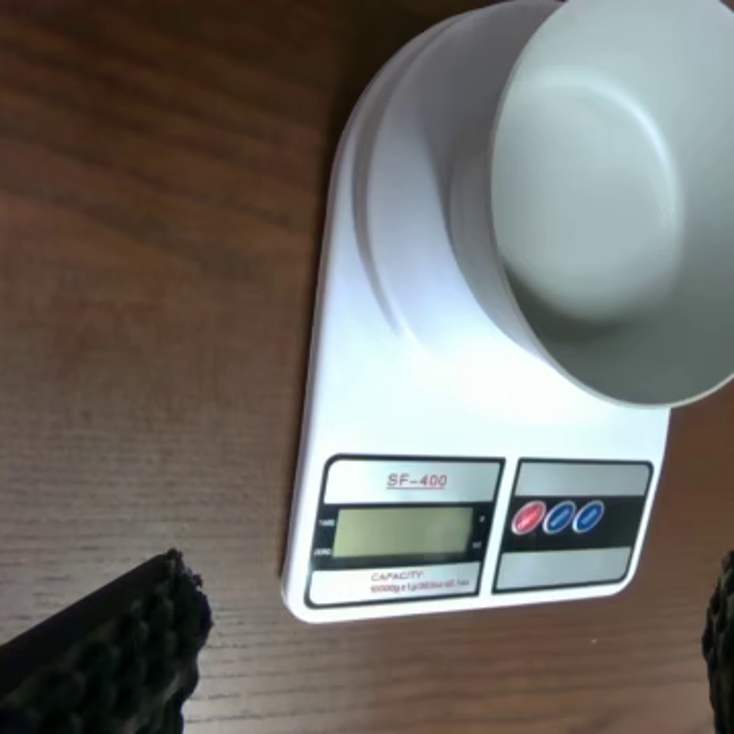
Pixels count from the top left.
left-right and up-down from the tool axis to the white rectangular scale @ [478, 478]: 0.6 cm right, 7.0 cm down.
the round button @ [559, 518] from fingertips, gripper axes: 3.9 cm right, 9.8 cm down, 14.0 cm forward.
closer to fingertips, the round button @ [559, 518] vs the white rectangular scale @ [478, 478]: The white rectangular scale.
